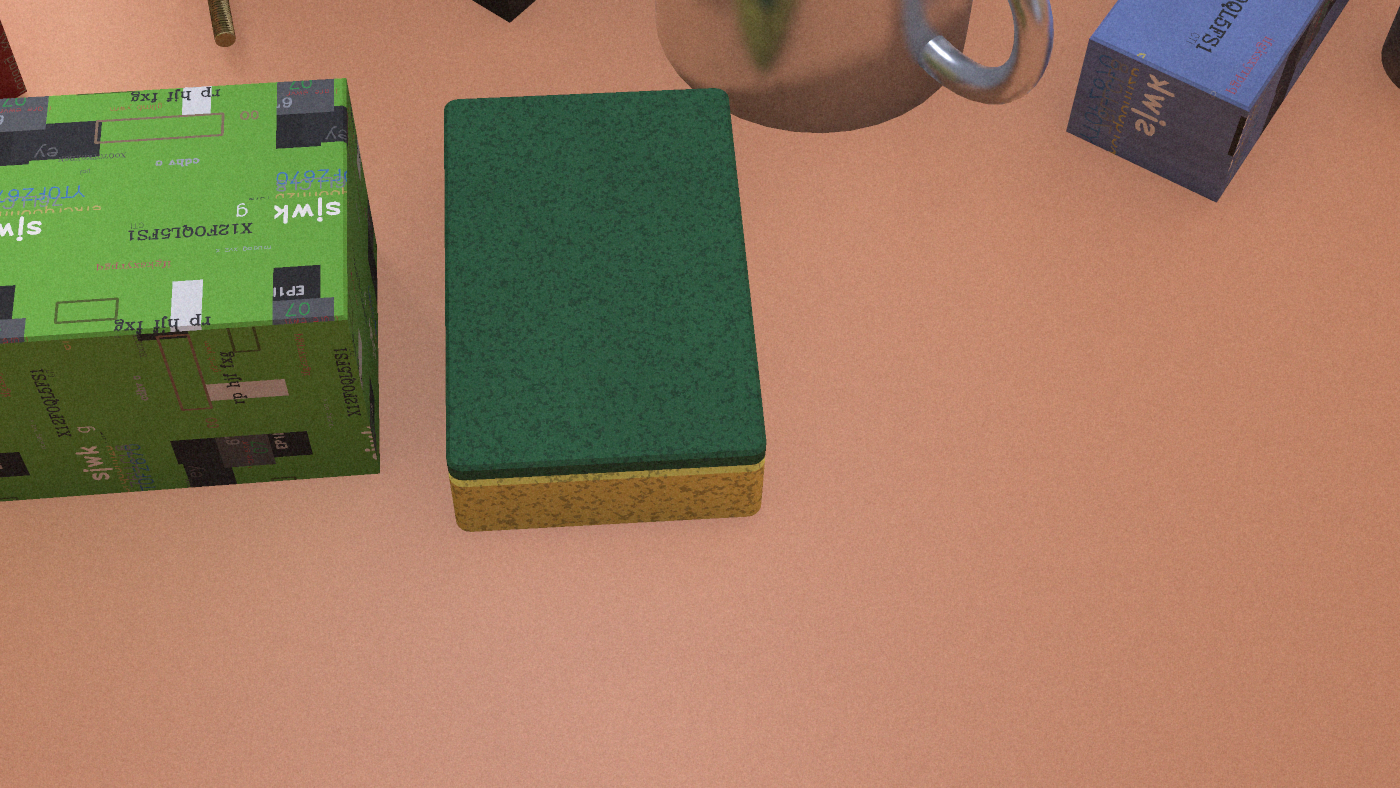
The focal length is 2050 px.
<question>How much distance lies between the spot at pixel (1006, 761) and the sponge seen at (598, 312), point to point?</question>
<answer>14.3 centimeters</answer>
<question>How much distance separates the camera from the sponge seen at (598, 312)?</question>
<answer>49.4 centimeters</answer>
<question>How much depth separates the spot at pixel (1006, 761) from the spot at pixel (1146, 67)?</question>
<answer>7.0 centimeters</answer>
<question>Work out how far the spot at pixel (1180, 33) is from the camera's viewpoint.</question>
<answer>53.9 centimeters</answer>
<question>What's the distance between the spot at pixel (462, 362) and the spot at pixel (1180, 33)?</question>
<answer>20.9 centimeters</answer>
<question>Estimate the distance from the camera to the spot at pixel (1159, 344).</question>
<answer>53.0 centimeters</answer>
